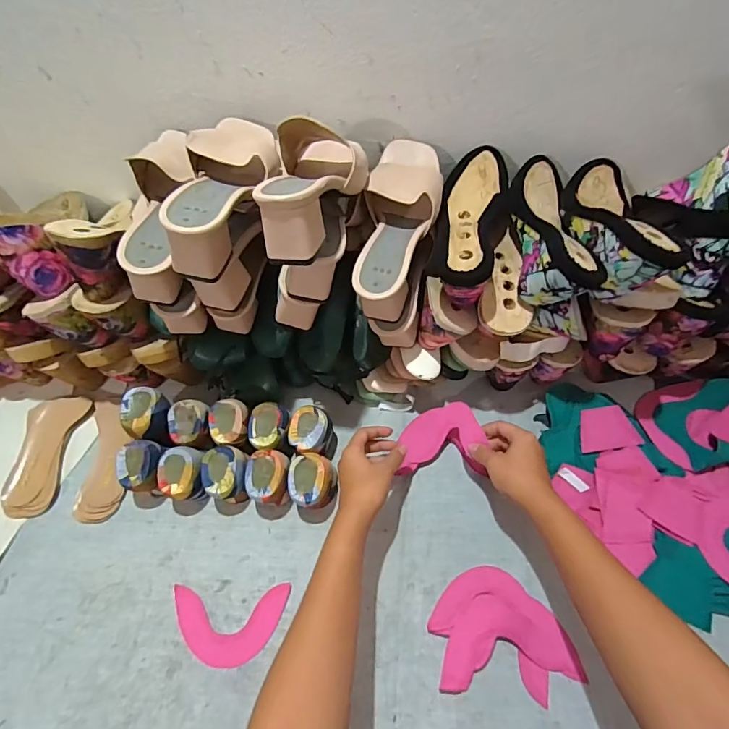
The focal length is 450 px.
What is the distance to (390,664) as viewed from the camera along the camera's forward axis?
47.9cm

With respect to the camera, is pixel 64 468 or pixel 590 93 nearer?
pixel 590 93

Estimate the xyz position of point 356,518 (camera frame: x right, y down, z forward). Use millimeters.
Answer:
(-8, 154, 449)

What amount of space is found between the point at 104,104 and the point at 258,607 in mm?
617

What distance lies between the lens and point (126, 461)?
54.5 centimetres

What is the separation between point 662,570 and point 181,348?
62.8 cm

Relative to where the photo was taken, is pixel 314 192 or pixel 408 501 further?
pixel 408 501

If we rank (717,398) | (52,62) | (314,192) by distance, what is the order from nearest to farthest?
(314,192) < (52,62) < (717,398)

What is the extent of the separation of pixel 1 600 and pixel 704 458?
864mm

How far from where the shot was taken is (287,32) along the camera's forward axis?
470 millimetres

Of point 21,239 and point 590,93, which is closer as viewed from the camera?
point 21,239

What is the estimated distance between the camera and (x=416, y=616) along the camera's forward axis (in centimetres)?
50.3

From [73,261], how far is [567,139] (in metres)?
0.583

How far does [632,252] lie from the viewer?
41.7 centimetres

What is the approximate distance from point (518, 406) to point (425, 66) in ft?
1.438

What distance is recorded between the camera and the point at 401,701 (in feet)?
1.517

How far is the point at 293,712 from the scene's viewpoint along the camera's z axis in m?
0.320

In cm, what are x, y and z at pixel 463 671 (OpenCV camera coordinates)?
(10.2, 31.8, 46.8)

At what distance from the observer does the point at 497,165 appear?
56.2cm

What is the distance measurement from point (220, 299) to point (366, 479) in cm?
24.9

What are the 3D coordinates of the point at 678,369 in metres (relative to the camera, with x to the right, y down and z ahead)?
(0.402, 0.006, 0.579)

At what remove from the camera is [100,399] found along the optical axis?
0.651m

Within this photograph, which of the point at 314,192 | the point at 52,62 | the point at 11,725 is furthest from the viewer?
the point at 52,62
